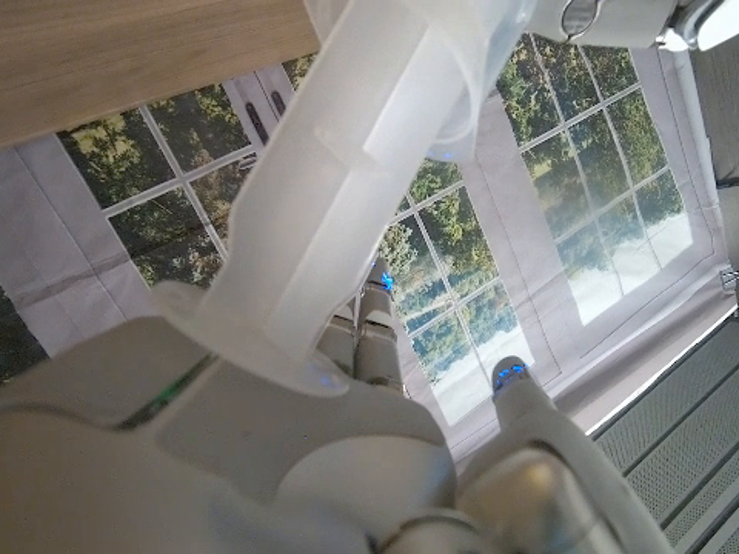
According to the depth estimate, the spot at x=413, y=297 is 0.656 m from the camera.
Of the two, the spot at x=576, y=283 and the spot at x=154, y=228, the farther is the spot at x=576, y=283.
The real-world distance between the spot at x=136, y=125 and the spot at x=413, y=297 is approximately 0.504 m.
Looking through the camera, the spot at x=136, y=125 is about 0.531 m away.
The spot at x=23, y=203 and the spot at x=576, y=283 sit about 0.973 m from each other.
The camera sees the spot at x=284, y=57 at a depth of 0.572 m.
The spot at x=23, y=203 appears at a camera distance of 0.501 m.
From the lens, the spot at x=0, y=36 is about 0.333 m away.
